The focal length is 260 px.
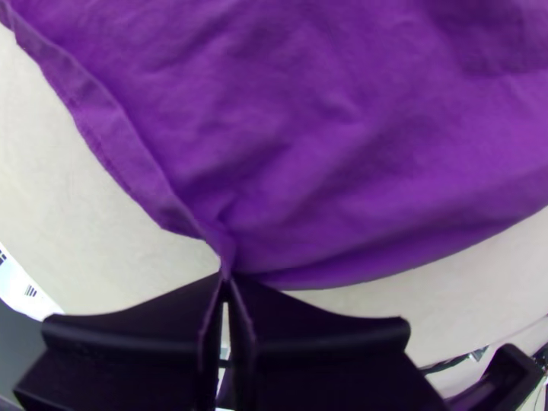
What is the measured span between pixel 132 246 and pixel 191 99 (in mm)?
91

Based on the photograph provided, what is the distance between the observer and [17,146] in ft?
0.296

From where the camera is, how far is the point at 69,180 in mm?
101

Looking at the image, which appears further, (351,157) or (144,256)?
(144,256)

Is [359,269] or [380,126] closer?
[380,126]

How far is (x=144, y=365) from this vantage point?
0.035 meters

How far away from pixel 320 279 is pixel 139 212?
0.282 ft

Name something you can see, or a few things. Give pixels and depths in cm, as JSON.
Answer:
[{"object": "t-shirt", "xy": [334, 152], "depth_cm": 7.7}]

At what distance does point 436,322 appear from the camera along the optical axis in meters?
0.140

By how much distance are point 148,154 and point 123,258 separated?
3.23 inches

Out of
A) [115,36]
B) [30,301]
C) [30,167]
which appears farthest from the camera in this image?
[30,301]

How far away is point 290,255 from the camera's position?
9.9 cm

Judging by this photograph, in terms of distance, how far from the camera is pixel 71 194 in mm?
107

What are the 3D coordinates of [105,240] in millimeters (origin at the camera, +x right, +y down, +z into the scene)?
(-95, 20, 126)

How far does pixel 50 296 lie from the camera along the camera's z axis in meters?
0.221

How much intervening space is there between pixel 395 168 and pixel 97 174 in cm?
12.0

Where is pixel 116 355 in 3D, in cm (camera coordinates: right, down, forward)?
(-2.5, 2.6, 3.3)

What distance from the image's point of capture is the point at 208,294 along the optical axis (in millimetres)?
72
